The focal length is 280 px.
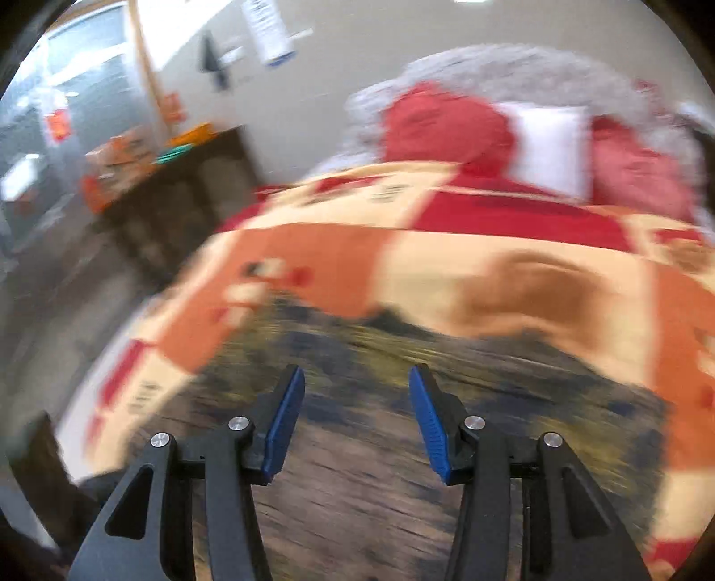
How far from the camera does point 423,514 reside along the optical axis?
145 millimetres

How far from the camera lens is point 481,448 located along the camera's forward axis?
0.203 ft

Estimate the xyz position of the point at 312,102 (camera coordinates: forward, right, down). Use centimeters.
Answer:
(113.6, -23.6, -101.8)

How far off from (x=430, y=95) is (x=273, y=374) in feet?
2.58

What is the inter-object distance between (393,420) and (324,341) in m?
0.11

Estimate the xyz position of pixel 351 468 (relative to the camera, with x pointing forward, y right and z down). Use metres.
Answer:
(0.183, -0.005, 0.130)

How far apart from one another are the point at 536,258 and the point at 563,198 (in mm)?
211

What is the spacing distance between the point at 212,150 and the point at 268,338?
64.47 inches

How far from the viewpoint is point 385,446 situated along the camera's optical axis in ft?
0.62

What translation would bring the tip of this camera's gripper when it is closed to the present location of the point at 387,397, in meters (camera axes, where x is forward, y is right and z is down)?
(0.088, 0.023, 0.044)

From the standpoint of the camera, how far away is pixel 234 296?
349 millimetres

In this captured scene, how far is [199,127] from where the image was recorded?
129.3 cm

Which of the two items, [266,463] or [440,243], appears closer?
[266,463]

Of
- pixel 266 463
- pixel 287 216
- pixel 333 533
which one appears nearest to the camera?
pixel 266 463

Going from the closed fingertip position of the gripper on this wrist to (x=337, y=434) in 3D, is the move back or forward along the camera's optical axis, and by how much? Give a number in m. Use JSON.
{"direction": "forward", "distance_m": 0.078}

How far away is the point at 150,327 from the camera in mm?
378

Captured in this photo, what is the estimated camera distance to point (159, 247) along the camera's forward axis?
122.5 cm

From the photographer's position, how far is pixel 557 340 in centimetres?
18.2

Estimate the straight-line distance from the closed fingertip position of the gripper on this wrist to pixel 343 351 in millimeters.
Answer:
131

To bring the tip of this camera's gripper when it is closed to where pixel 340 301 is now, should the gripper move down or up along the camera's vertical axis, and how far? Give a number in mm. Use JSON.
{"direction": "up", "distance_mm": 35}

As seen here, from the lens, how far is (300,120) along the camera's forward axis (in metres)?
1.25

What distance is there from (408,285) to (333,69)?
50.76 inches

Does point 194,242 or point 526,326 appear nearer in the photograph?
point 526,326

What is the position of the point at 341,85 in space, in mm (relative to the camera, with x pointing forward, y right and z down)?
(1009, -79, -1019)

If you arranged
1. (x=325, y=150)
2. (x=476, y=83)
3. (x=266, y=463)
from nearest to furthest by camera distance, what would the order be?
1. (x=266, y=463)
2. (x=476, y=83)
3. (x=325, y=150)

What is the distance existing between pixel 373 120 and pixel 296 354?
841mm
